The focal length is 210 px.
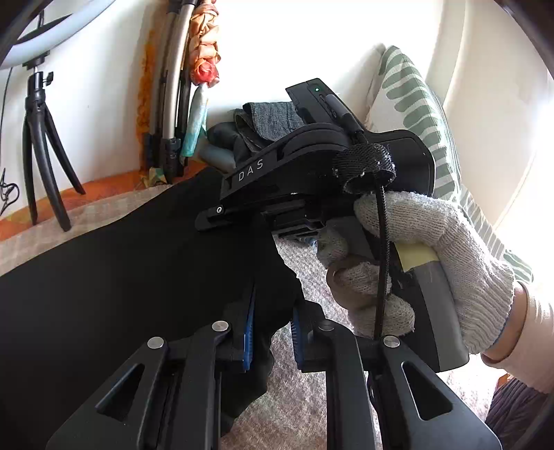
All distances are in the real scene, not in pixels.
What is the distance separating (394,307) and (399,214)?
4.5 cm

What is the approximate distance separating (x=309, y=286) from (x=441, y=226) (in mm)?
147

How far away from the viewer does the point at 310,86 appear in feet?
0.429

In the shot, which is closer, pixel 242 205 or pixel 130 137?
pixel 242 205

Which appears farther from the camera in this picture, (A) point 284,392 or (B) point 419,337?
(A) point 284,392

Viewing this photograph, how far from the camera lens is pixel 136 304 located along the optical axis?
5.02 inches

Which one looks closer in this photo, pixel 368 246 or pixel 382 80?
pixel 368 246

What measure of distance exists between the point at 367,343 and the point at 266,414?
105 mm

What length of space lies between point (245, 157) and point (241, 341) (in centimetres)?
24.5

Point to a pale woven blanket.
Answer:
(312,256)

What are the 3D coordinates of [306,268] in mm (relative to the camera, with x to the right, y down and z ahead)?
(35, 40, 224)

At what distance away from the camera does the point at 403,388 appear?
0.042 meters

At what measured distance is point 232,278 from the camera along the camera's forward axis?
0.144 meters

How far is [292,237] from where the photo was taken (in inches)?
9.64

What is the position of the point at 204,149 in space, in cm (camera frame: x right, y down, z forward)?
(-12.9, -14.9, 35.8)

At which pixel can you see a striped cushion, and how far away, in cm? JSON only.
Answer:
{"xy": [422, 114], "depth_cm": 41.2}

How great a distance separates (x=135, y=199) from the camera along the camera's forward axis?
23.8 centimetres

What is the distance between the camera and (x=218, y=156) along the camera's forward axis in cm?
33.4

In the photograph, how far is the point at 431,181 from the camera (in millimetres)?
81
